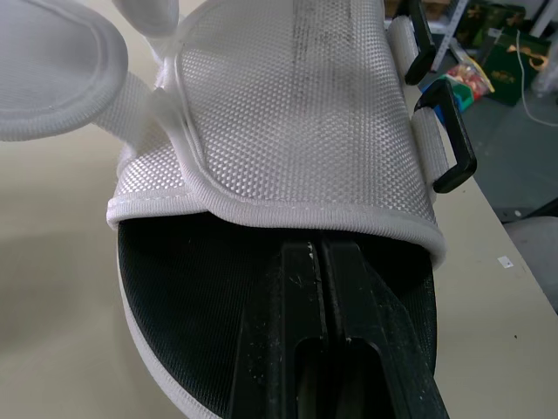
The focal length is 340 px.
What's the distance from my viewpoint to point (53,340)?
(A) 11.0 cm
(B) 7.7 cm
A
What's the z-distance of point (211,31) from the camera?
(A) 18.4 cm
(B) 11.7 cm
B
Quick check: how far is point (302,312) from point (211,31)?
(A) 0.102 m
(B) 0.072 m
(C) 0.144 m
A
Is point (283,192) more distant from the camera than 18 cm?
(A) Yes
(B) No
B
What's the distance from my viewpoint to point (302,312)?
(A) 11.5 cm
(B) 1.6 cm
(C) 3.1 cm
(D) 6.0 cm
D
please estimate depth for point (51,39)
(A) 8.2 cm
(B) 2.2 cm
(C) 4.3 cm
A
